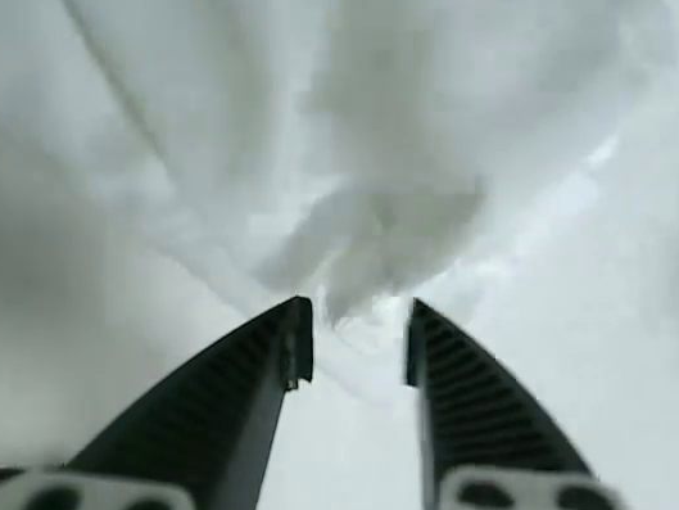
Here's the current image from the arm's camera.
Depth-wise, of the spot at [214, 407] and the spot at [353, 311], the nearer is the spot at [214, 407].
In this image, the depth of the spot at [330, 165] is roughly 16.8 centimetres.
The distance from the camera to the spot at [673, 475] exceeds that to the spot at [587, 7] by 6.0 centimetres.
